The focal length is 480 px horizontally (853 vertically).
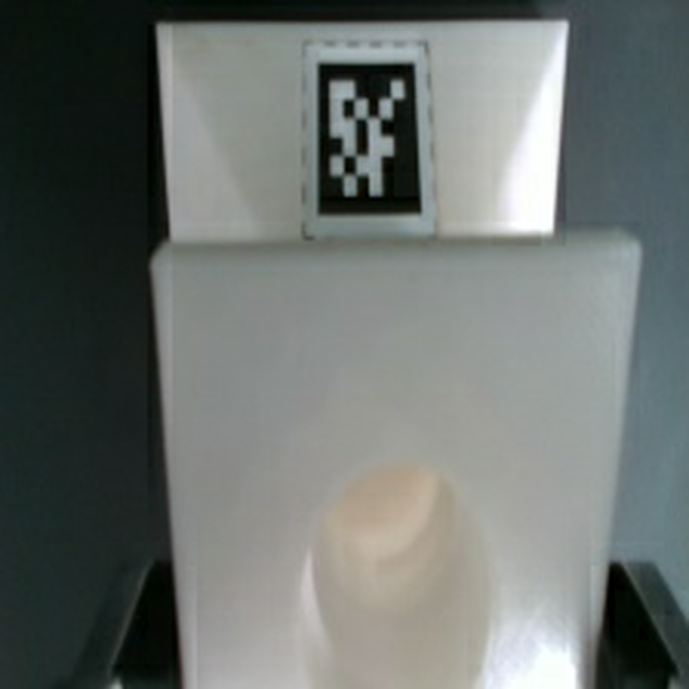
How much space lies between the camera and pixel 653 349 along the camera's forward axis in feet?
0.45

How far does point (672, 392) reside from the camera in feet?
0.46
